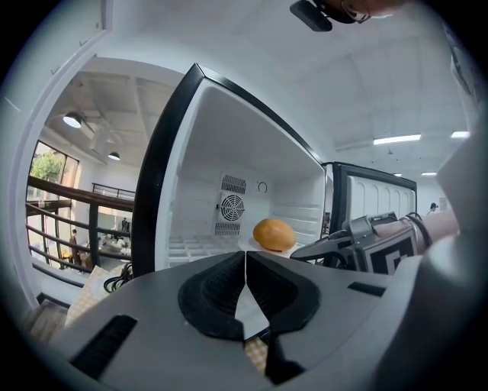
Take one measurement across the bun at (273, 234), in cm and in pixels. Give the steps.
True span ≈ 9.2 cm
Opposite edges: (253, 234), (294, 234)
Apparent span = 294 - 253 = 41 px
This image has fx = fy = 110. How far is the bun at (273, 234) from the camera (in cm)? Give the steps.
Distance = focal length × true span / apparent span = 110 × 9.2 / 41 = 24.7 cm
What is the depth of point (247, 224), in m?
0.399
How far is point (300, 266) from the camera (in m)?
0.071
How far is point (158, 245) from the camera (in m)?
0.082
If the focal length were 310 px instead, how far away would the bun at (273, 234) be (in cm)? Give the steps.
Distance = focal length × true span / apparent span = 310 × 9.2 / 41 = 69.6 cm
